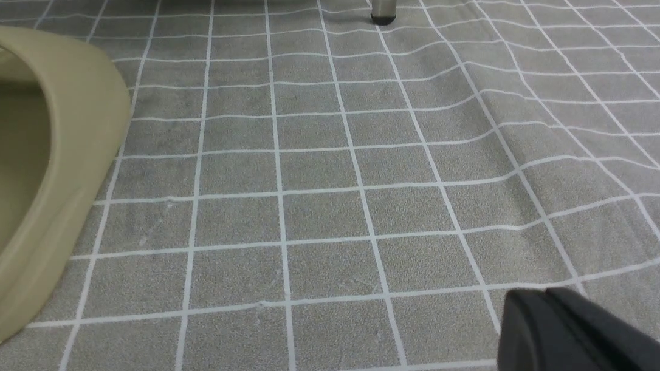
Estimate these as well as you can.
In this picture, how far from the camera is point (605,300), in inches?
11.0 inches.

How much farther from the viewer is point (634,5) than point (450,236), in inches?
9.1 inches.

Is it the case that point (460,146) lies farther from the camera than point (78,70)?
Yes.

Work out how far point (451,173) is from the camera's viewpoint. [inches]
13.7 inches.

